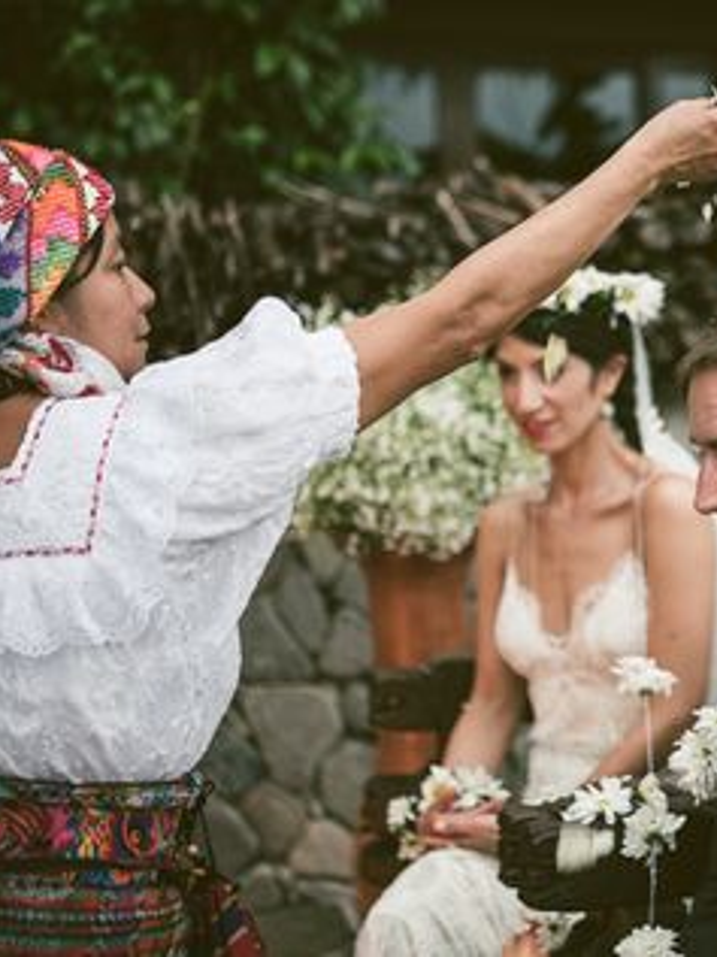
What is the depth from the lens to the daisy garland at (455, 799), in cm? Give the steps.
Opposite edges: (397, 854), (504, 785)
Actual size parallel to the image plane ≈ 28.1 cm
Size in the image = √((504 - 397)² + (854 - 785)²) = 127 px
Focal length ≈ 1700 px
Distance = focal length · actual size / size in the image = 1700 · 28.1 / 127 = 376.1 cm
